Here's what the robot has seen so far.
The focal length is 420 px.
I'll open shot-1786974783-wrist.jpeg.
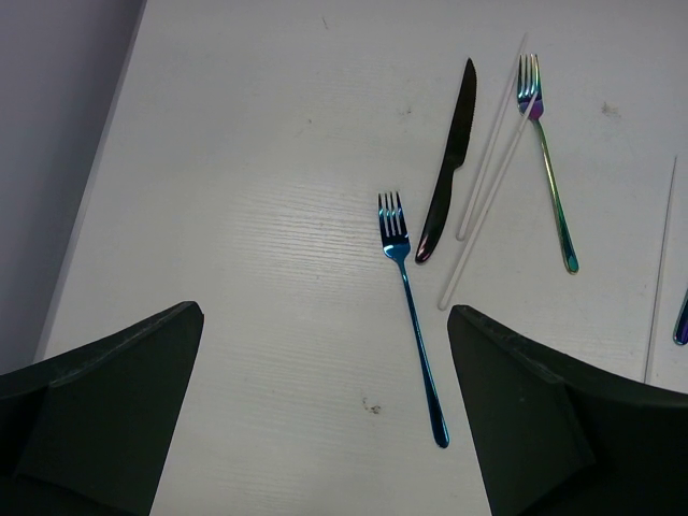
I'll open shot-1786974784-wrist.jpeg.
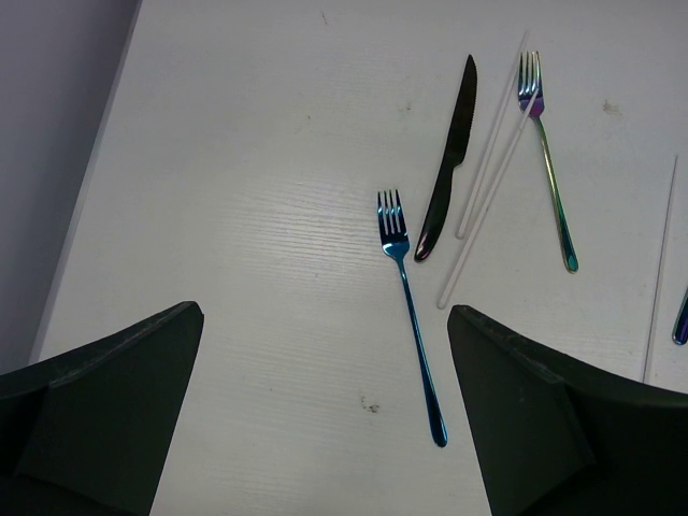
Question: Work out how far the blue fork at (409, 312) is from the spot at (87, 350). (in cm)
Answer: 28.4 cm.

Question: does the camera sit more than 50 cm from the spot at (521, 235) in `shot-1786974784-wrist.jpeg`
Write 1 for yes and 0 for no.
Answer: 0

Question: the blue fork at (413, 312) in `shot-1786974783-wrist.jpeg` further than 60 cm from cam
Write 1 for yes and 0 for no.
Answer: 0

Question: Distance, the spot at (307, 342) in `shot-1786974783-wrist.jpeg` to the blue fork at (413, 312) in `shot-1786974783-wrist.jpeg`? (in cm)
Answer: 9.2 cm.

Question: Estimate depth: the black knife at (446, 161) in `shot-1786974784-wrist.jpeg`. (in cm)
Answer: 38.2 cm.

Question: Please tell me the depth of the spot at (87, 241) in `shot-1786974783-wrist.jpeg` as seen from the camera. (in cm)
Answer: 37.9 cm.

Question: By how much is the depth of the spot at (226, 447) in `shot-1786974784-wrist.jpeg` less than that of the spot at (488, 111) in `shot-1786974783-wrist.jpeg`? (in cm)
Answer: 6.6 cm.

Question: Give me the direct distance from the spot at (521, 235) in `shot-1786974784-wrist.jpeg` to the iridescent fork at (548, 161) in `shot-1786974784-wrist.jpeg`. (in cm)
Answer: 7.6 cm.

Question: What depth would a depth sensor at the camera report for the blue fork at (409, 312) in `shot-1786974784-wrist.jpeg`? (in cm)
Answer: 35.5 cm.

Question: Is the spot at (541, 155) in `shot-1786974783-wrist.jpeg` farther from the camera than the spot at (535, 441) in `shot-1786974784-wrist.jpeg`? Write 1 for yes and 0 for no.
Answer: 1

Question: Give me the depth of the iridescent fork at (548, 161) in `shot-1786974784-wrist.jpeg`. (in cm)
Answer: 38.1 cm.

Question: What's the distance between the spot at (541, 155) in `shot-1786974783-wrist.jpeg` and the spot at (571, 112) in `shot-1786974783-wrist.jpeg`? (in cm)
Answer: 5.7 cm.

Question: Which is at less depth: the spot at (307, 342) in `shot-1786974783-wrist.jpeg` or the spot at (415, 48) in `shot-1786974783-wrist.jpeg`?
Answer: The spot at (307, 342) in `shot-1786974783-wrist.jpeg`.

